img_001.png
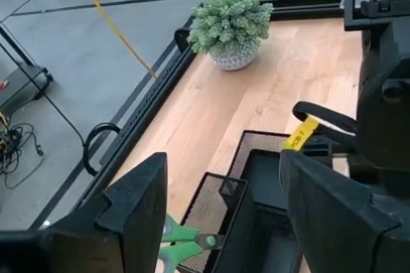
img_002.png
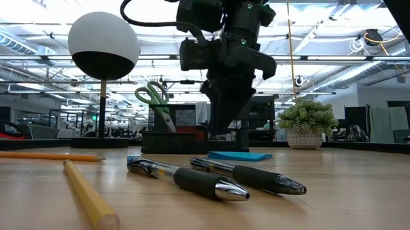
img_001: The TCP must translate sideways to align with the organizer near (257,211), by 65 mm right.
